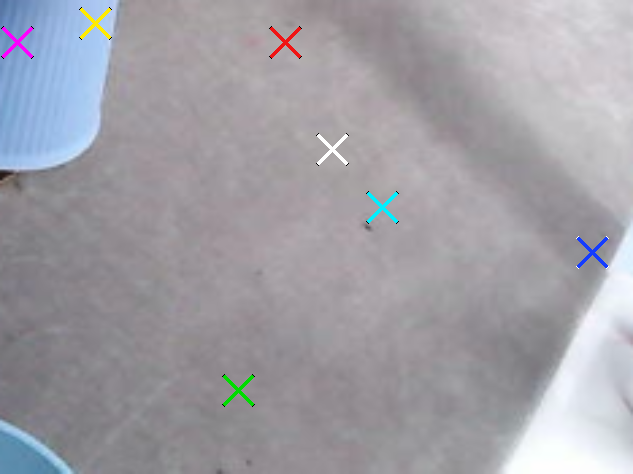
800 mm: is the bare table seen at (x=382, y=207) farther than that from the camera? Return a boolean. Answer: False
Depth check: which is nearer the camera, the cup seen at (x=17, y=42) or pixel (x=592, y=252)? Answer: cup seen at (x=17, y=42)
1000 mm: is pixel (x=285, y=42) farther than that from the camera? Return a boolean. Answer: False
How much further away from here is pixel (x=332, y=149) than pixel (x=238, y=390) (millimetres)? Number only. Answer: 121
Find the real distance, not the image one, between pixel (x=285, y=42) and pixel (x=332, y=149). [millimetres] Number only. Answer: 84
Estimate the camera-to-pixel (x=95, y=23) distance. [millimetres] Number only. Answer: 347
